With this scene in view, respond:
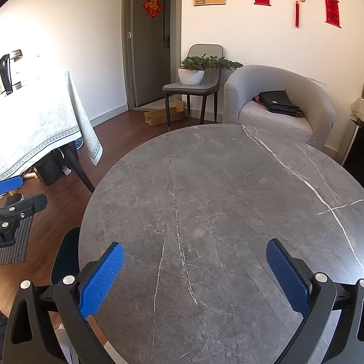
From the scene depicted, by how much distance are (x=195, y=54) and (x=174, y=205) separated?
167.3 centimetres

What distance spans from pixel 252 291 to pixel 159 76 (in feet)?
9.541

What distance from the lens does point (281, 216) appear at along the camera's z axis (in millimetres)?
190

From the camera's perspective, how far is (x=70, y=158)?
0.707m

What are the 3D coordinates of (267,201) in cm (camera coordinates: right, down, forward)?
(11.0, 2.5, 20.9)

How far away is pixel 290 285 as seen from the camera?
6.6 centimetres

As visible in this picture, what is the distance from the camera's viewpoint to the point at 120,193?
23.1 centimetres

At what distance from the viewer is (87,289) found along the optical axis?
0.063 m

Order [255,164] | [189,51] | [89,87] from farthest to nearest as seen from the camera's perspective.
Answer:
[89,87], [189,51], [255,164]

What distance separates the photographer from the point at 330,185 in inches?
8.95

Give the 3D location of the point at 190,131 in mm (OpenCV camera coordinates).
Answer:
(17, -109, 370)

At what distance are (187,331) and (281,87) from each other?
5.163ft

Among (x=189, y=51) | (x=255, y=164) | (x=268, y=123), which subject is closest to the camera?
(x=255, y=164)

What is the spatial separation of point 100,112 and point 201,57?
4.678ft

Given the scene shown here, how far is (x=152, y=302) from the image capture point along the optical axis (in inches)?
4.93

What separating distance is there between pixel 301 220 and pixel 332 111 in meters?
0.965

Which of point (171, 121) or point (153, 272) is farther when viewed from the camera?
point (171, 121)

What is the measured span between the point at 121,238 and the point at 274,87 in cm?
151.8

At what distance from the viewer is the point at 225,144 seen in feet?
1.058

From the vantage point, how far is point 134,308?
12.0 centimetres

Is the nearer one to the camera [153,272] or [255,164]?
[153,272]

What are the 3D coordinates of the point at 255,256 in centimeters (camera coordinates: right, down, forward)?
(7.2, 7.4, 15.3)
